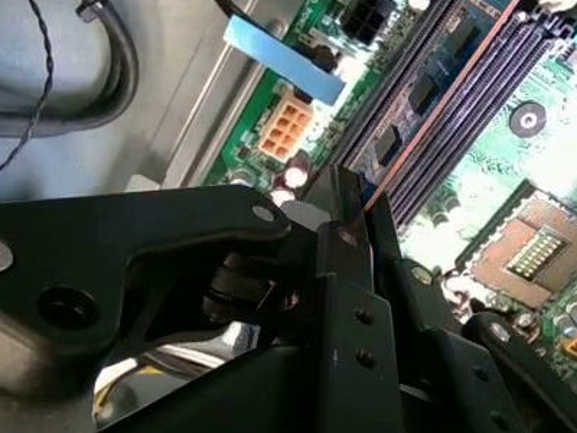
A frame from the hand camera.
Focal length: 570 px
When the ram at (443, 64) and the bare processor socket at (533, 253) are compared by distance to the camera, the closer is the ram.
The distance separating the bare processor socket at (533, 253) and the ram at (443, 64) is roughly 8.5 cm.
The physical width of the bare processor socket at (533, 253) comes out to 3.9 cm.
